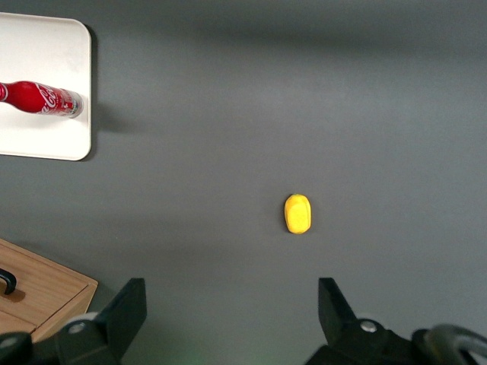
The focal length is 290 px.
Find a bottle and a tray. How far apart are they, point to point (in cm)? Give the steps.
Bottle: at (29, 96), depth ≈ 44.6 cm
Tray: at (44, 49), depth ≈ 55.9 cm
Offset in the image plane ≈ 13.6 cm
Depth offset = 55.9 - 44.6 = 11.3 cm
Total distance = √(offset in the image plane² + depth offset²) = √(13.6² + 11.3²) = 17.7 cm
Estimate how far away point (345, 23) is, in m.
0.55
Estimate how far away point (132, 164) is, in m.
0.59
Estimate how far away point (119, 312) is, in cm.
11.2
